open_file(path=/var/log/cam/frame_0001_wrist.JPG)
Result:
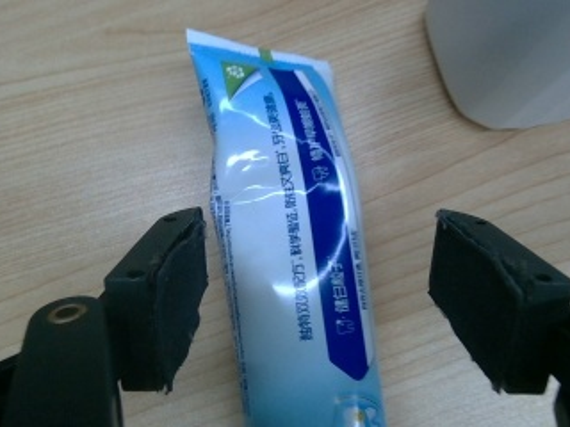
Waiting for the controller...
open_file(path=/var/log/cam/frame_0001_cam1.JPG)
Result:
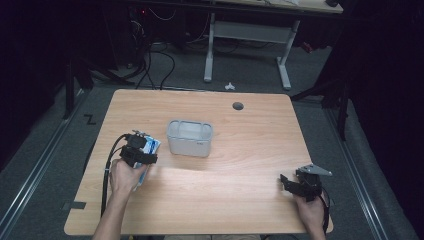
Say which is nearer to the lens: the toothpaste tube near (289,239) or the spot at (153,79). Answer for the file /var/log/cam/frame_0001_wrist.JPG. toothpaste tube near (289,239)
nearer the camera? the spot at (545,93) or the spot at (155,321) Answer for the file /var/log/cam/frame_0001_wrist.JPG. spot at (155,321)
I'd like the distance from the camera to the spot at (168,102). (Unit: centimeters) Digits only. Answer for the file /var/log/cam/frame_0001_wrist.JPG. 15.9
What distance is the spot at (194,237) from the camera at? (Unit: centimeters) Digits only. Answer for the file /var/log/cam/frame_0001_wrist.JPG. 8.8
